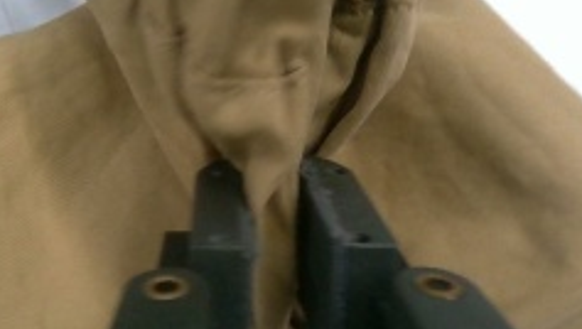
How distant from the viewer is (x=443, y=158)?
160 mm

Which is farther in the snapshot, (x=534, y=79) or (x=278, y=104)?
(x=534, y=79)

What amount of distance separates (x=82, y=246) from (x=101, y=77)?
5.8 centimetres

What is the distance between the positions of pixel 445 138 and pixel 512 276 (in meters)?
0.042

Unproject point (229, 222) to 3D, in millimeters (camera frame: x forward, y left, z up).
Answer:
(82, 10, -9)

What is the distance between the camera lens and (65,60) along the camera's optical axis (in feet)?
0.556

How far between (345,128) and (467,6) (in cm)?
10.4

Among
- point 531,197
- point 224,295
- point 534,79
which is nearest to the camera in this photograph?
point 224,295

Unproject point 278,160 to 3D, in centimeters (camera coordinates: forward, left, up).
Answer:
(9.5, 0.2, 0.1)

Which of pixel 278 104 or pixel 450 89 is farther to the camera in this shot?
pixel 450 89

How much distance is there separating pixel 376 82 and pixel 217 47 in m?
0.030

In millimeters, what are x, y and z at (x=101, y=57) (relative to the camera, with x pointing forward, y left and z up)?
(171, 63, 36)

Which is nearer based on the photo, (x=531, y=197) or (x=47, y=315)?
(x=47, y=315)

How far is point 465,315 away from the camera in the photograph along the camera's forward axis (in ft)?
0.214

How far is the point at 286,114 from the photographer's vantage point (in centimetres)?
9.3

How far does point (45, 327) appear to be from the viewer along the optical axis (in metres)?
0.124

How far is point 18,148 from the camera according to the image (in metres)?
0.155

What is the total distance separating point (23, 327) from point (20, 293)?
0.035 ft

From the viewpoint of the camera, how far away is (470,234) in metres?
0.149

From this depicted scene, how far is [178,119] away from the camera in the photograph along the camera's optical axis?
0.338 ft

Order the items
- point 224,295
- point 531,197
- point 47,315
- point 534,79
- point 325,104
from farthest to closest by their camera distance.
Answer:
point 534,79
point 531,197
point 47,315
point 325,104
point 224,295

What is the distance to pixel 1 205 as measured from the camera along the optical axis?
0.147 m
